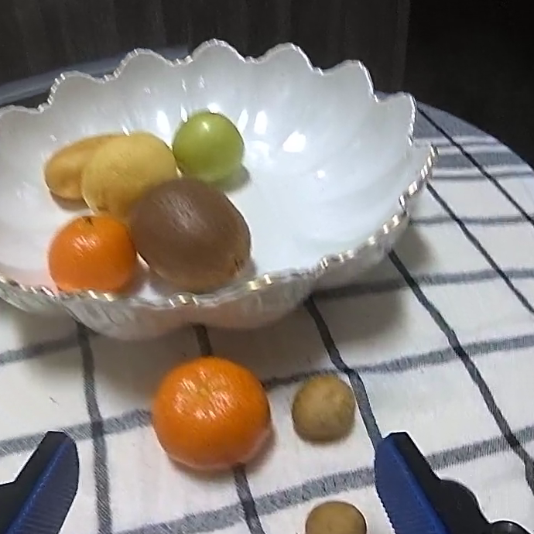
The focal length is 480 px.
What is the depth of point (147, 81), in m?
0.347
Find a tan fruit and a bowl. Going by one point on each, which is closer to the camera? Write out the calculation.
Tan fruit: pixel (135, 162), depth ~ 25.1 cm
Bowl: pixel (332, 172), depth ~ 30.2 cm
Compare the depths: 25.1 < 30.2
Closer to the camera: tan fruit
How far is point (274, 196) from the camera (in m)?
0.299
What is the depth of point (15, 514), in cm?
7.7
